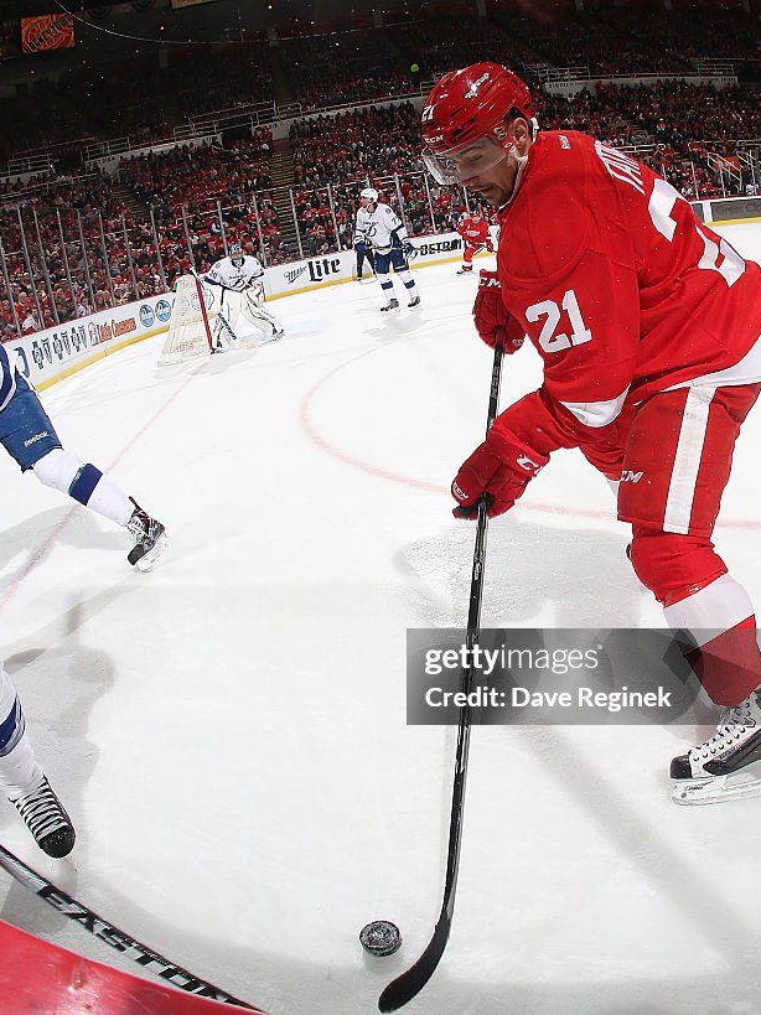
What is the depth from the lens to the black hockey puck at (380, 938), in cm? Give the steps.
Opposite edges: (358, 938), (401, 938)
True size across the line of sight ≈ 7.8 cm
Size in pixels = 401 − 358 = 43 px
Focal length ≈ 880 px
Depth = focal length × true size ÷ size in pixels = 880 × 7.8 ÷ 43 = 159.6 cm
